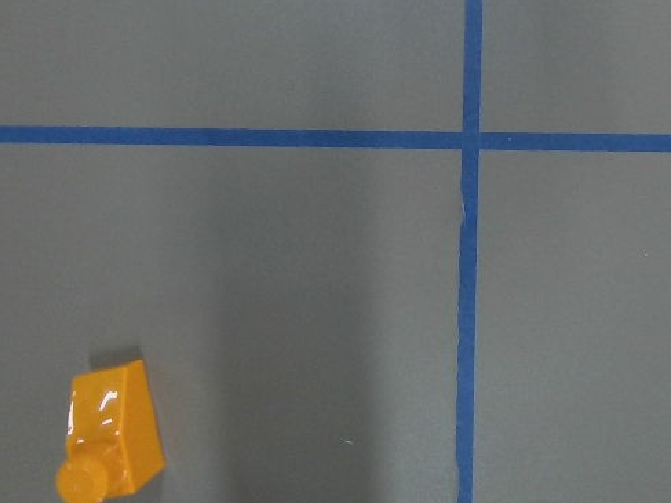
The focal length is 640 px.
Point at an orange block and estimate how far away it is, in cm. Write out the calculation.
Location: (112, 441)
Opposite edges: (89, 373), (115, 497)
Size in the image = √((115 - 89)² + (497 - 373)²) = 127 px
Actual size ≈ 6.7 cm
Distance from the camera = focal length × actual size / size in the image = 640 × 6.7 / 127 = 33.8 cm
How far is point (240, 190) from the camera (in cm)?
36.3
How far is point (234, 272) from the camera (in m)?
0.36
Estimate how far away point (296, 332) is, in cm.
36.2
